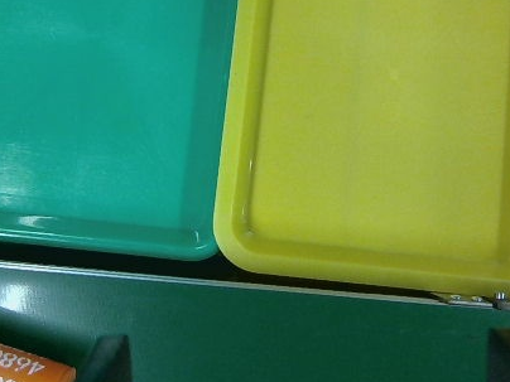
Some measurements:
**Relative to the yellow tray at [398, 114], is the gripper on the left side?**
Yes

**up or down in the image to move the gripper away from the yellow tray at [398, 114]?**
Down

